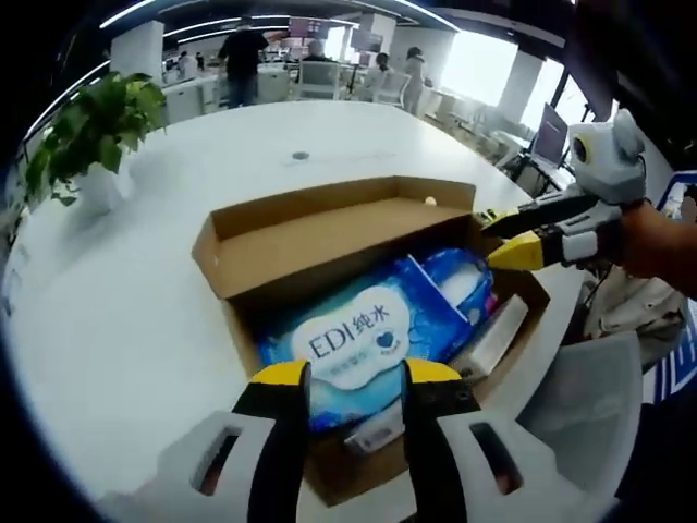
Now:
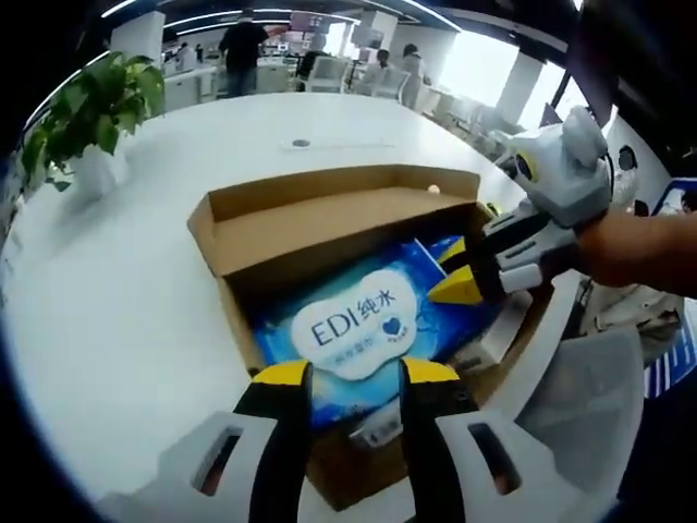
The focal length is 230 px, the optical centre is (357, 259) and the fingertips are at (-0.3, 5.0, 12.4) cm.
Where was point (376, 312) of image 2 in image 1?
[370, 327]
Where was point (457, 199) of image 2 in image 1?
[454, 212]
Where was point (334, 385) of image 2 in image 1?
[331, 394]
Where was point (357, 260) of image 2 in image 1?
[354, 278]
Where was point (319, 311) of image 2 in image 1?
[317, 326]
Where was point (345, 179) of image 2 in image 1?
[346, 193]
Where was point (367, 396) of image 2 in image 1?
[361, 404]
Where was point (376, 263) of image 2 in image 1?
[371, 279]
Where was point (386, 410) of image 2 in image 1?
[379, 417]
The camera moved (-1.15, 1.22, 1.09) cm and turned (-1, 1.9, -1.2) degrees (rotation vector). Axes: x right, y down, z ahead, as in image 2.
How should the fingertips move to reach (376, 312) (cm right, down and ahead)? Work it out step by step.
In image 1: (370, 327)
Lens distortion: small
Without the rotation = (370, 327) rotated by (1, -1.9, 1.2) degrees = (361, 323)
Parallax in x = 361 - 376 = -15 px
Pixels from centre = 361 - 357 = 4 px
Depth = (focal length × move right - pixels from centre × move ahead) / parallax = (230 × (-1.15) - 4 × 1.09) / (-15) = (-264.5 - 4.36) / (-15) = -268.86 / (-15) = 17.9 cm
Right of the camera = (x - centre x) × depth / focal length = (376 - 357) × 17.9 / 230 = 1.5 cm
Down from the camera = (y - centre y) × depth / focal length = (312 - 259) × 17.9 / 230 = 4.1 cm
From the fingertips = (right, down, depth) - fingertips = (1.5, 4.1, 17.9) - (-0.3, 5.0, 12.4) = (1.8, -0.9, 5.5) cm
Between the fingers? no
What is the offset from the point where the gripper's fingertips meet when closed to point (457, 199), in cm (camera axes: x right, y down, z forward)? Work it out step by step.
In image 1: (454, 212)
Lens distortion: too large to triangulate
Estimated depth ≈ 26.4 cm
Right of the camera ≈ 12.7 cm
Down from the camera ≈ -7.5 cm
From the fingertips = (right, down, depth) - fingertips = (12.7, -7.5, 26.4) - (-0.3, 5.0, 12.4) = (13.0, -12.5, 14.0) cm
Between the fingers? no
